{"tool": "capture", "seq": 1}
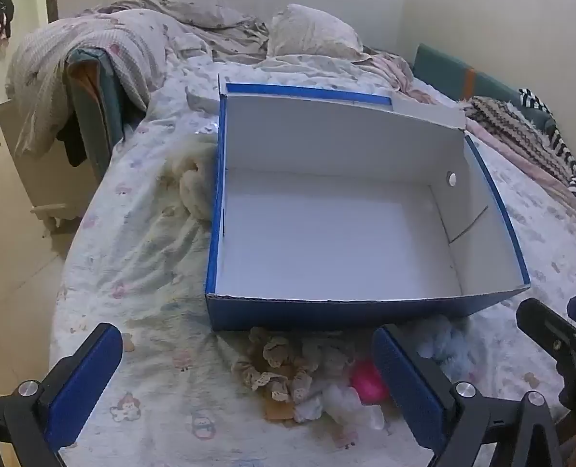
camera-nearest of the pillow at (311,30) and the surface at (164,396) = surface at (164,396)
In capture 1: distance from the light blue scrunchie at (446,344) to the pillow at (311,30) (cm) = 126.3
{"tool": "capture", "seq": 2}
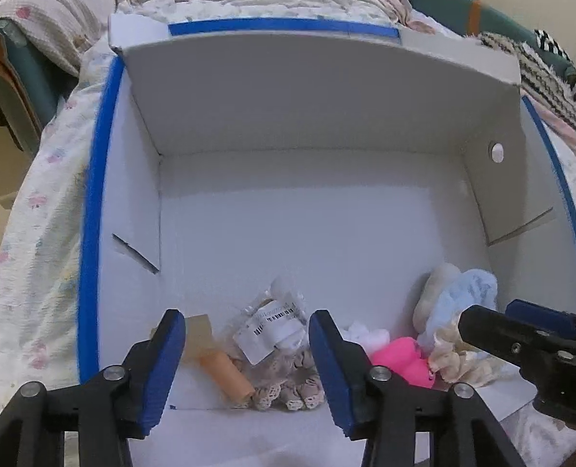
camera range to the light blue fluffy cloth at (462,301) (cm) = 19.3
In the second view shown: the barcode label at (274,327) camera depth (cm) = 19.6
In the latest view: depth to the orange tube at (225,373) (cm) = 17.9
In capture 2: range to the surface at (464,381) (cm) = 15.8
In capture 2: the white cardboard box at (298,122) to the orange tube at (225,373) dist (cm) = 19.8
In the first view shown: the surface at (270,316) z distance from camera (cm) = 23.6
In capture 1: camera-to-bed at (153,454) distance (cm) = 17.9
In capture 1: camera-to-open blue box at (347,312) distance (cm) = 23.2
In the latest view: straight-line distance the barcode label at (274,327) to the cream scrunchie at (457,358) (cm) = 12.9
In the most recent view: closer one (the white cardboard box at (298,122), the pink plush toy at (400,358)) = pink plush toy
